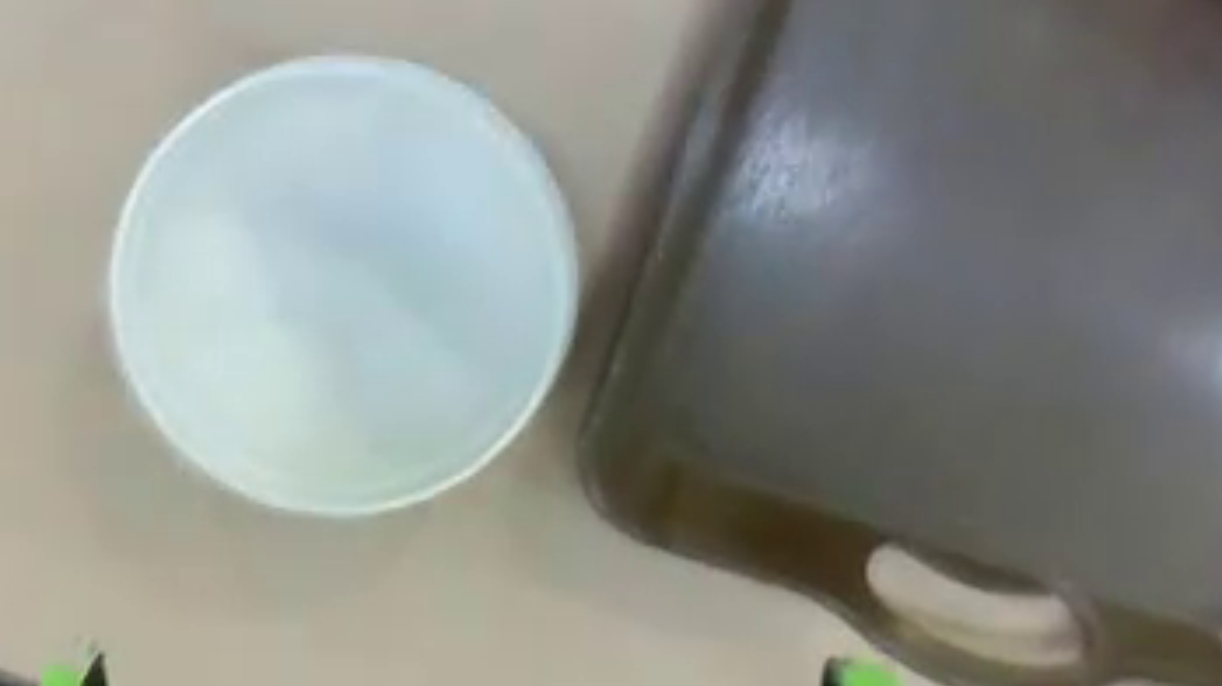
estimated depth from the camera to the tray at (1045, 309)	35.2 cm.
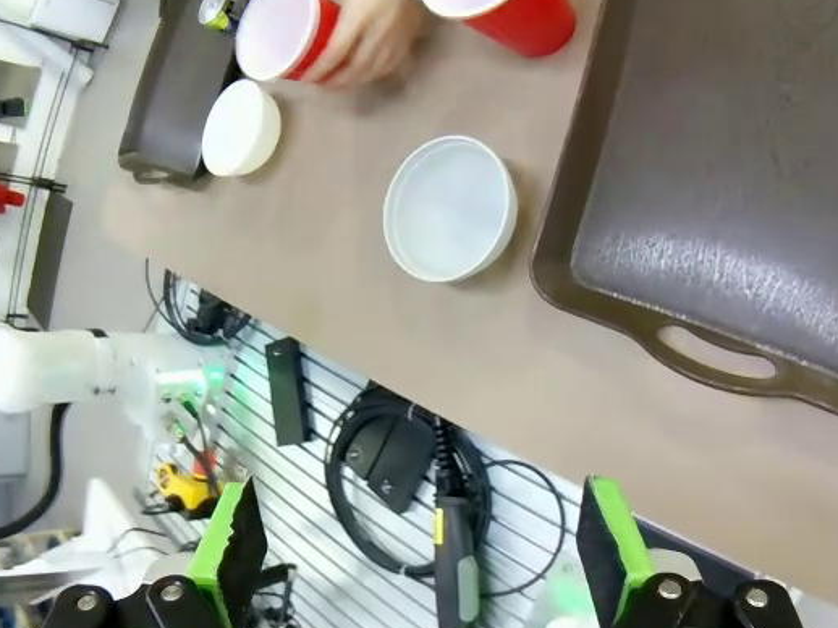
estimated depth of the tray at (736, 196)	34.3 cm.
